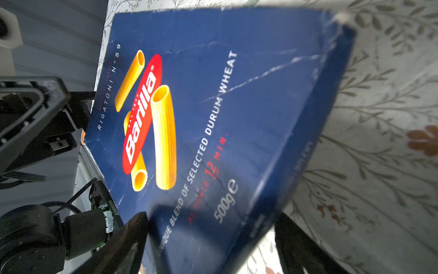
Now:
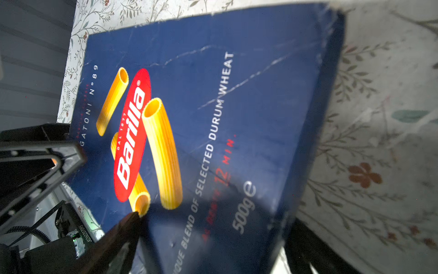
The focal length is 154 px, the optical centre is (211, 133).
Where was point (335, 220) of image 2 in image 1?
[385, 196]
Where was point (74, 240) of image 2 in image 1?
[104, 212]
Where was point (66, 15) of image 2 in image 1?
[100, 8]
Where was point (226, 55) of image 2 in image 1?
moved
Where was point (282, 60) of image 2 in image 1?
moved
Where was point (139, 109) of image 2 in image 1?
moved
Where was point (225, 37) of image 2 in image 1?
moved
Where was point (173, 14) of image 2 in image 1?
out of view
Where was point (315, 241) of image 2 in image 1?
on the gripper
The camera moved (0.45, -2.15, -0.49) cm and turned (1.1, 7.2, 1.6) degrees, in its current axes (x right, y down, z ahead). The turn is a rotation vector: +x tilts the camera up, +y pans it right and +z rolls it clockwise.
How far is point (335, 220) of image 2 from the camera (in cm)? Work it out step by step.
Same point in image 1: (385, 196)
Lens distortion: small, but non-square pixels can throw off triangulation
Depth ≈ 9.8 cm
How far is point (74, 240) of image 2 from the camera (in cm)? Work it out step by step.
Same point in image 1: (104, 212)
Lens distortion: small, but non-square pixels can throw off triangulation
Depth ≈ 26.1 cm
